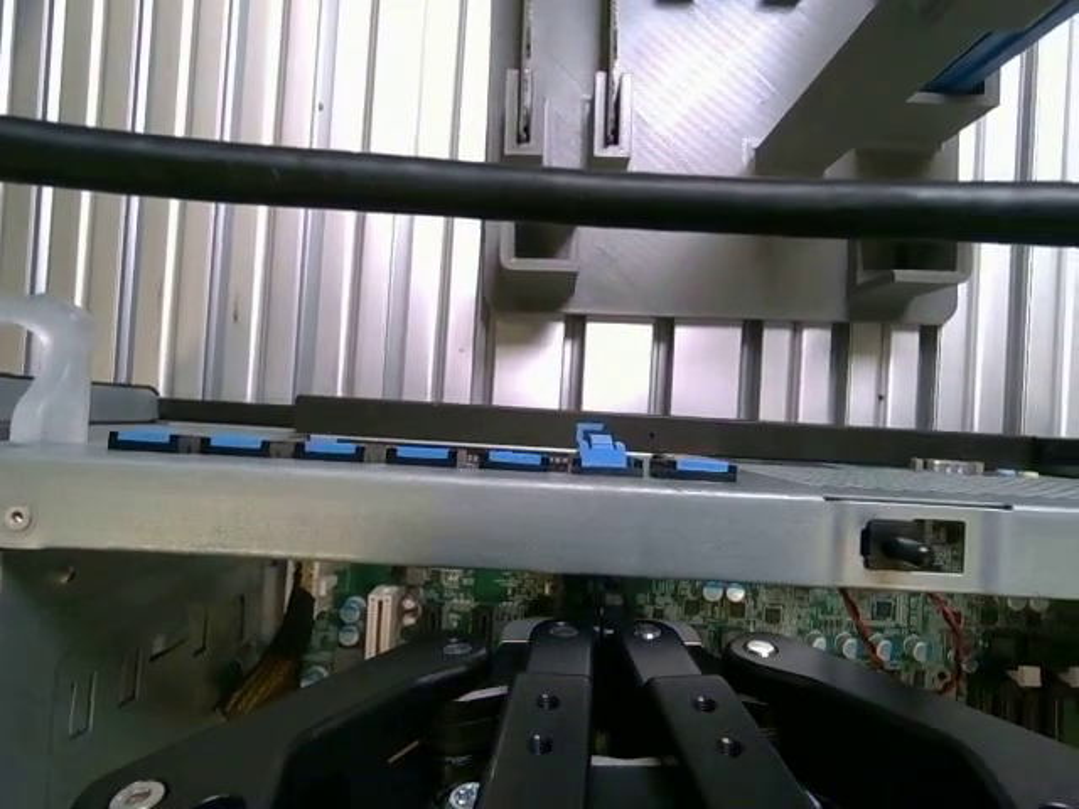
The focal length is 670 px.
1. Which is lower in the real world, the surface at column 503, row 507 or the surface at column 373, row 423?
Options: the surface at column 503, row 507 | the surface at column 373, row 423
the surface at column 373, row 423
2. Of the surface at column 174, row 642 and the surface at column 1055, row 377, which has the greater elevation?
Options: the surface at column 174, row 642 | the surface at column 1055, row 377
the surface at column 174, row 642
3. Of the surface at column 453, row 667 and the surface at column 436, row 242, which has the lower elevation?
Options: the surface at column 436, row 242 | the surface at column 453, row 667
the surface at column 436, row 242
